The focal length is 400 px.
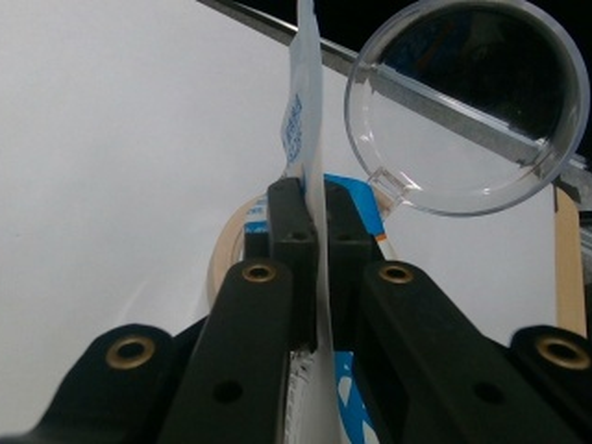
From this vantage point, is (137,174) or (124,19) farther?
(124,19)

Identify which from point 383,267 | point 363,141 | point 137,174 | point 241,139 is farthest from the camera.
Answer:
point 241,139

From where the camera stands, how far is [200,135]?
0.29 m

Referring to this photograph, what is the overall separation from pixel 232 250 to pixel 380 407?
0.298 ft

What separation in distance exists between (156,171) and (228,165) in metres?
0.05

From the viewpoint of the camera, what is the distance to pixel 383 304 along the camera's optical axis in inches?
2.76

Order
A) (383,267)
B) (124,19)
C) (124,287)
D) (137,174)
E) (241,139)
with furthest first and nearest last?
(124,19) → (241,139) → (137,174) → (124,287) → (383,267)

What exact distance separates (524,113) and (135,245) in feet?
0.68

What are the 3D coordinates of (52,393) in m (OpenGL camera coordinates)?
(-0.119, -0.084, -0.188)

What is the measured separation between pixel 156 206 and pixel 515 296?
0.27m

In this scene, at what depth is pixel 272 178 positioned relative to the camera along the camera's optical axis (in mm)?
294

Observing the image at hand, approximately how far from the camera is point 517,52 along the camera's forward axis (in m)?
0.14

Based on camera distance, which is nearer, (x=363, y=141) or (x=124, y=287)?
(x=363, y=141)

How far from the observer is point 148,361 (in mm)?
58

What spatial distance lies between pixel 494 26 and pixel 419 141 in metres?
0.05

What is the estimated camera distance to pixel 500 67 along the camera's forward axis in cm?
14.3

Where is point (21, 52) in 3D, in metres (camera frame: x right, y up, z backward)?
(-0.202, 0.124, -0.281)

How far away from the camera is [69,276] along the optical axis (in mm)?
217

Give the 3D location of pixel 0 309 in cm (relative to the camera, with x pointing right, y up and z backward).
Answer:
(-15.3, -4.6, -19.8)

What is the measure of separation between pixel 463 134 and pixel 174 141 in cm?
19.9

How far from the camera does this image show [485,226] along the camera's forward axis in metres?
0.34

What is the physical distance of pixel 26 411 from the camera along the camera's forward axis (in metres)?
0.18

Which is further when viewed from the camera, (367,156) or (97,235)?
(97,235)
